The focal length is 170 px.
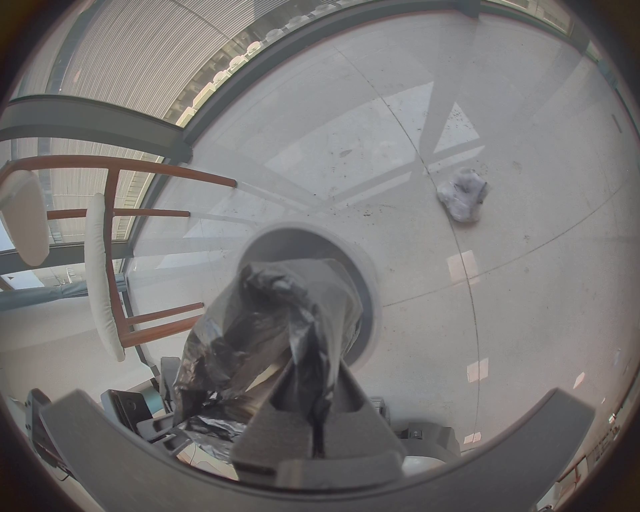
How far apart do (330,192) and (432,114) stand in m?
0.340

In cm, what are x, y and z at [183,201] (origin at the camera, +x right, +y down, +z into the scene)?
(-67.4, -27.5, 68.9)

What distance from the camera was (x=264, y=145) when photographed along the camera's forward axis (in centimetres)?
48.8

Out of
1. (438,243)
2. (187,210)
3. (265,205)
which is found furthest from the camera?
(187,210)

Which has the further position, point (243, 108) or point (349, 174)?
point (243, 108)

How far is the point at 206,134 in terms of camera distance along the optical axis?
609mm

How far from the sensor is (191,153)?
2.093 ft

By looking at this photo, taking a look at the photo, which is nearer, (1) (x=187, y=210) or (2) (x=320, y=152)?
(2) (x=320, y=152)

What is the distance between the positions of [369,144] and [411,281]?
0.350m

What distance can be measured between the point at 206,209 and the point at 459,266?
86.5 centimetres

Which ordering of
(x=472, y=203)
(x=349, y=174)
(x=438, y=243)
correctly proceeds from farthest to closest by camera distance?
(x=349, y=174), (x=438, y=243), (x=472, y=203)

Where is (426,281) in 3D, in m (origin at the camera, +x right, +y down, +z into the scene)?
(0.246, 0.057, 0.359)

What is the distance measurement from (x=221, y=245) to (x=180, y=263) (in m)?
0.371

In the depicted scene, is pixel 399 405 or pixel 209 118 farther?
pixel 209 118

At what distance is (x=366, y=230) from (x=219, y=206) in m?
0.541

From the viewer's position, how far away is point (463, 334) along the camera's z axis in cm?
32.4

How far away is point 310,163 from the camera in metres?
0.439

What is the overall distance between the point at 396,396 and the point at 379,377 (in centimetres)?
8.7

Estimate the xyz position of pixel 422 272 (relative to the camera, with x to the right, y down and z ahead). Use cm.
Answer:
(23.5, 3.5, 36.2)

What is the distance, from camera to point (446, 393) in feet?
1.103

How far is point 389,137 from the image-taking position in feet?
1.169

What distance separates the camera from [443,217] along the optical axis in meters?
0.335

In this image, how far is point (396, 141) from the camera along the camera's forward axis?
0.352 metres
